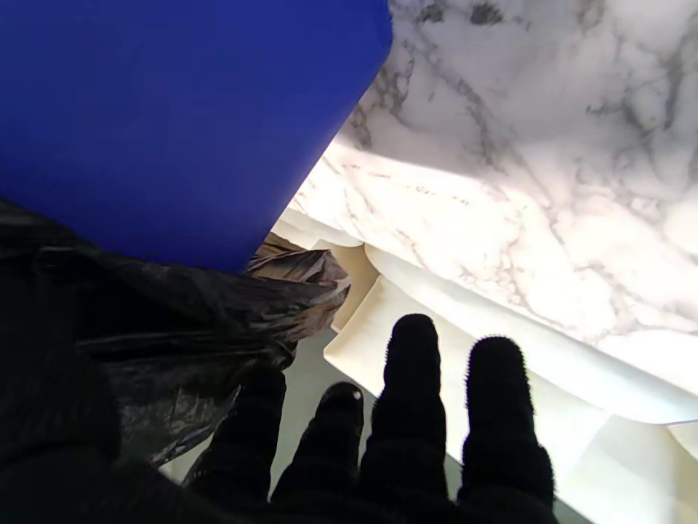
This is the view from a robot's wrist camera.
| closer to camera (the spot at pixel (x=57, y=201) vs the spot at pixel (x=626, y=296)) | the spot at pixel (x=57, y=201) |
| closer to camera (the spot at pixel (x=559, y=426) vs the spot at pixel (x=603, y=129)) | the spot at pixel (x=603, y=129) |
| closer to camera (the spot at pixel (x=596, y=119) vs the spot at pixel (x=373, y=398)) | the spot at pixel (x=596, y=119) |
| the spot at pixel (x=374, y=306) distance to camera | 23 inches |
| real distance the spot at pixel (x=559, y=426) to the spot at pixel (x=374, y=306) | 10 inches |
